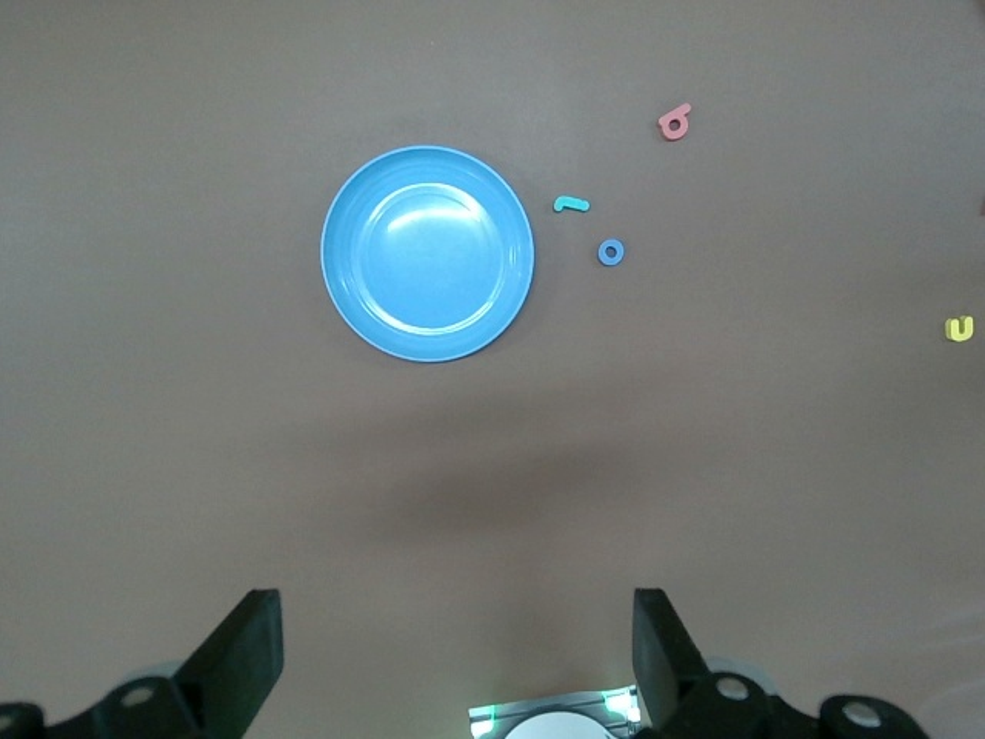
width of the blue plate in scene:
19.6 cm.
